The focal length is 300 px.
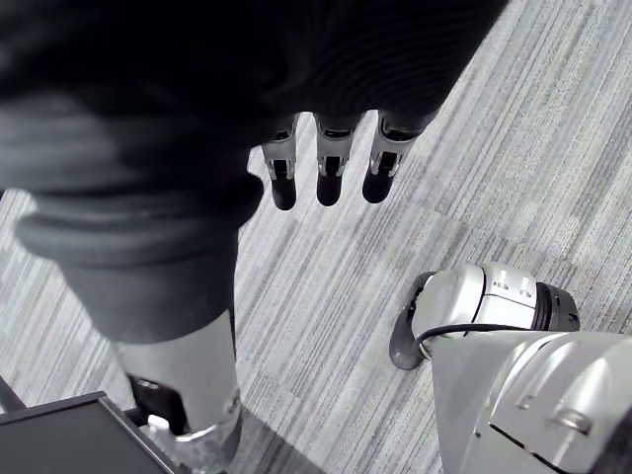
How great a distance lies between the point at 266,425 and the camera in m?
0.637

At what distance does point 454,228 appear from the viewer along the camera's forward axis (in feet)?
1.812

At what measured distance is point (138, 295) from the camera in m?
0.061

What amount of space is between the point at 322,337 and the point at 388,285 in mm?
173

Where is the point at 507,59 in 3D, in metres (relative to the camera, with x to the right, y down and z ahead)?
(0.375, -0.354, 0.551)

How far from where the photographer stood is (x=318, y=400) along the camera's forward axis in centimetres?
60.4

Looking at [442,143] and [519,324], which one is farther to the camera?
[442,143]

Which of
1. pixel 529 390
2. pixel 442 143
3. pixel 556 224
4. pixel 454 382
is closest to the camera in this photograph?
pixel 529 390

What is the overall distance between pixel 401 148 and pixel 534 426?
0.135m

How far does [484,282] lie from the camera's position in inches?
10.27

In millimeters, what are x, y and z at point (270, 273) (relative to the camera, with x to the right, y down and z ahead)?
(-83, 55, 677)

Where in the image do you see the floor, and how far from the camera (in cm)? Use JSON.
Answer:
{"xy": [553, 148], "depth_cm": 51.4}

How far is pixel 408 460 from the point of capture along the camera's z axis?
53.8 cm

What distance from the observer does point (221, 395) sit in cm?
9.2

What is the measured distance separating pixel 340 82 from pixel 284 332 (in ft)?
2.040

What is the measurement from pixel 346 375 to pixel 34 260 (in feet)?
3.518

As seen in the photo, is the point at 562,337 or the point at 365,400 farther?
the point at 365,400

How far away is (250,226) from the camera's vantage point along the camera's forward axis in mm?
710
